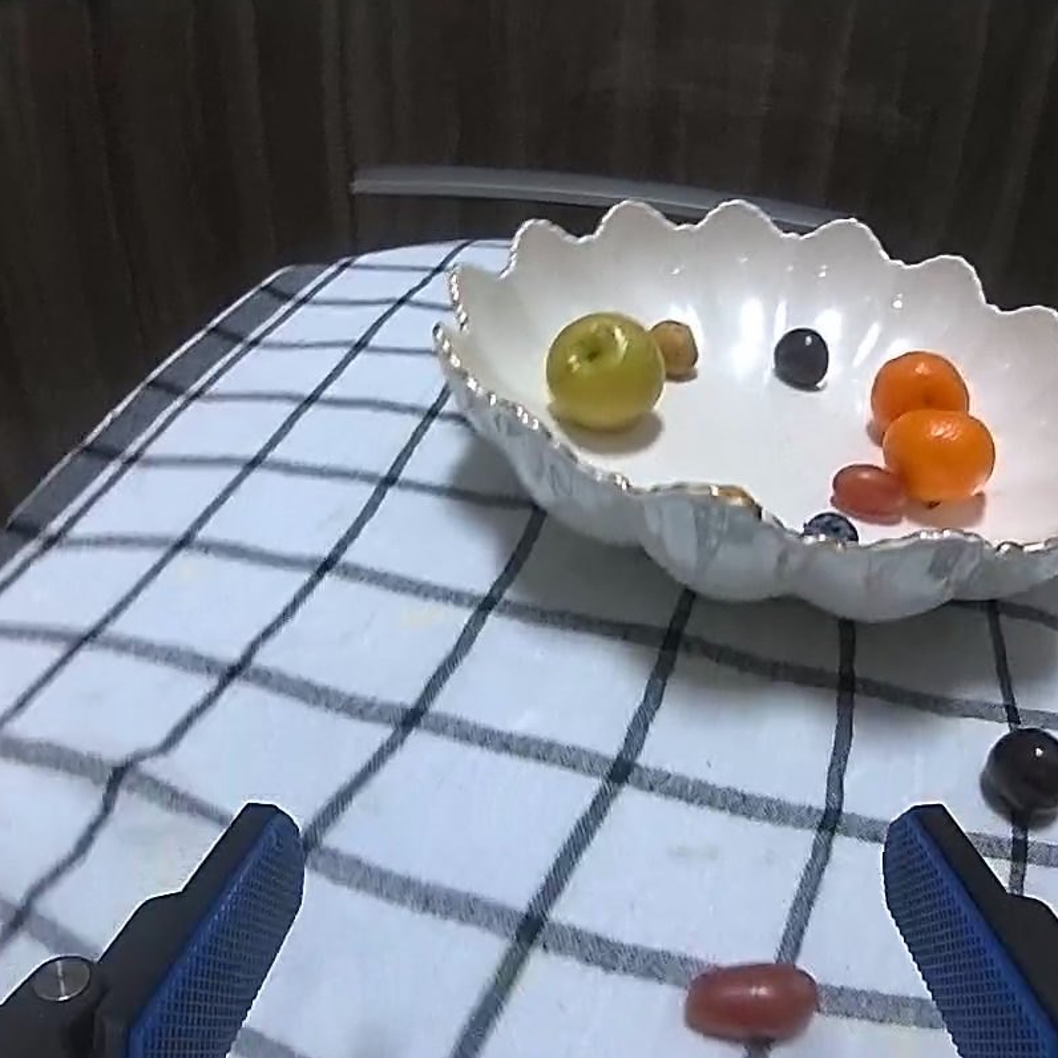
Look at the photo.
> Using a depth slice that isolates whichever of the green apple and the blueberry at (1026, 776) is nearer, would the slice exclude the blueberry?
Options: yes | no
no
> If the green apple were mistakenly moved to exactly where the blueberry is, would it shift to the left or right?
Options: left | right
right
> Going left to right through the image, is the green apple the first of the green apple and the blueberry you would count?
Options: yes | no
yes
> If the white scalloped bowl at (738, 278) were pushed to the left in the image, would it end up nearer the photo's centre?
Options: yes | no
yes
